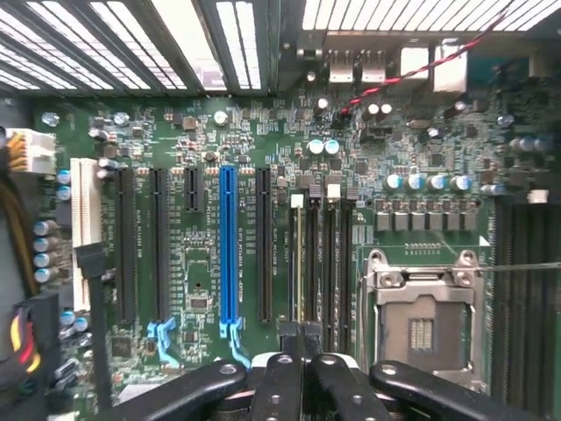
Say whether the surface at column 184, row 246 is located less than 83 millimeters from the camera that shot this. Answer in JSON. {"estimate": false}
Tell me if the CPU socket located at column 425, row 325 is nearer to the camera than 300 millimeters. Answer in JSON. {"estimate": true}
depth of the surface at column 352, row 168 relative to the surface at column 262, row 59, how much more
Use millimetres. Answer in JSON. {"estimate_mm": 53}
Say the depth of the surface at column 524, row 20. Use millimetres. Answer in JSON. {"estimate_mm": 160}
